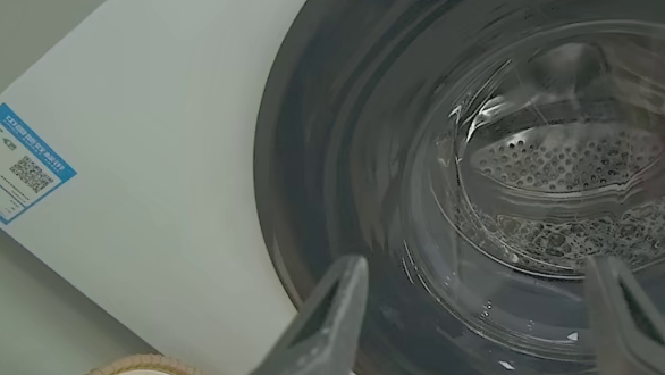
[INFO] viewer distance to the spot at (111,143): 19 inches
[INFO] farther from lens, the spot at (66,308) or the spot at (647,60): the spot at (66,308)
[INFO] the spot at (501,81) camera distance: 15 inches
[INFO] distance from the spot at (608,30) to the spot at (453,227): 8 inches
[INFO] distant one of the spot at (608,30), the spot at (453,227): the spot at (453,227)
